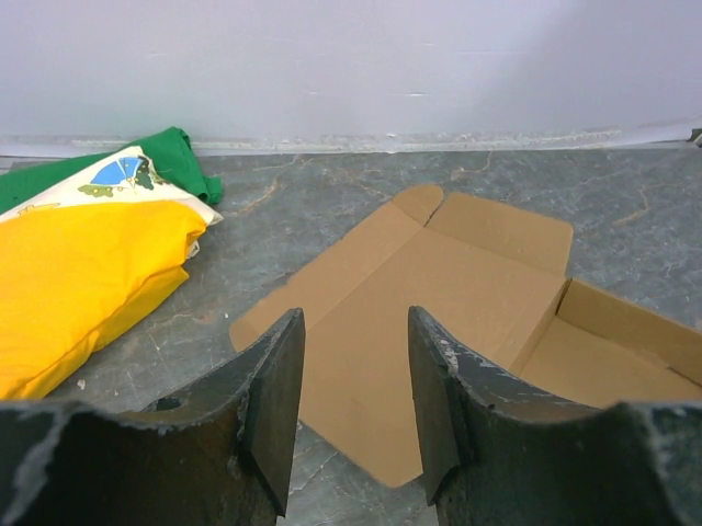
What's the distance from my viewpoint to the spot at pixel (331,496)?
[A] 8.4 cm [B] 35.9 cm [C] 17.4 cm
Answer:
B
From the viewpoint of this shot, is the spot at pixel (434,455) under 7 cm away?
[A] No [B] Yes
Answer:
A
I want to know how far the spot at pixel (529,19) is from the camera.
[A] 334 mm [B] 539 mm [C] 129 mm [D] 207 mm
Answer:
B
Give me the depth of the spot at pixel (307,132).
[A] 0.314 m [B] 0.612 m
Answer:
B
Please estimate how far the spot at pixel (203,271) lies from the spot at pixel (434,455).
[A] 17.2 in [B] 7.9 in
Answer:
A
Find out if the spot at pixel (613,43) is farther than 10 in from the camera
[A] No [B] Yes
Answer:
B
